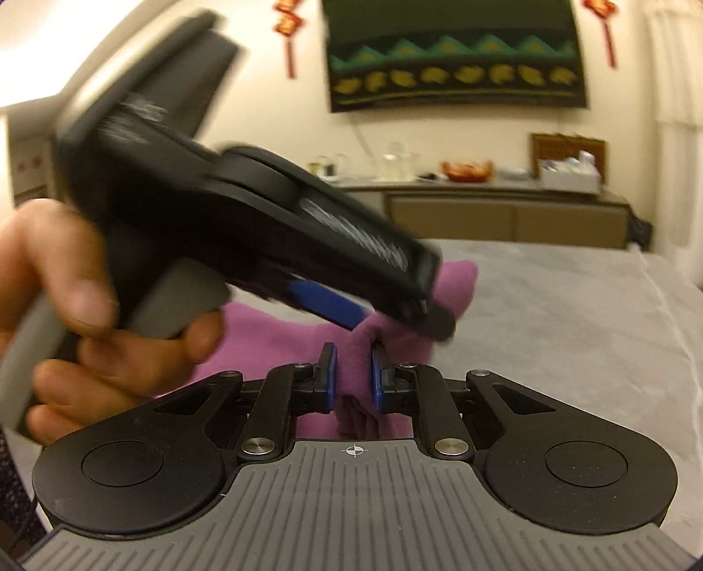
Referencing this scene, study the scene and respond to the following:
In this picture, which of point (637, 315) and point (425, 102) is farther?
point (425, 102)

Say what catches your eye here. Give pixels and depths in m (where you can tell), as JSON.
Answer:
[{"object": "dark wall hanging", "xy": [452, 52], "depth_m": 1.295}, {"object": "purple cloth", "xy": [408, 347]}]

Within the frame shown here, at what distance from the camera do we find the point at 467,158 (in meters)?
1.60

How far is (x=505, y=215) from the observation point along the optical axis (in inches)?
50.81

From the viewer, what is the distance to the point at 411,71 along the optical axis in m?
1.42

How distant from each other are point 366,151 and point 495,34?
100.5 cm

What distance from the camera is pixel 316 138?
1.83m

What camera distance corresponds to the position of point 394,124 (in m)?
1.65

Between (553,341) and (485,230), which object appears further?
(485,230)

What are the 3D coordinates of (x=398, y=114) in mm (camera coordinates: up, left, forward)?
(909, -210, 1624)

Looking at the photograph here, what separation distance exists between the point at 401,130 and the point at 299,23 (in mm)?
990

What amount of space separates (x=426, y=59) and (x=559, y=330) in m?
1.60

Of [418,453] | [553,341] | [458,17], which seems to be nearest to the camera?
[418,453]

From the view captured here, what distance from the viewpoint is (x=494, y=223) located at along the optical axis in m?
1.32

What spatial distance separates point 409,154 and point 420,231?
388mm

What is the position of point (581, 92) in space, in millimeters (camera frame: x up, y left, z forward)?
(929, -1101, 1129)

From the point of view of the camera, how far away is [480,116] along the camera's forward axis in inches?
58.05

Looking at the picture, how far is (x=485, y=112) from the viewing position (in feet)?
4.78
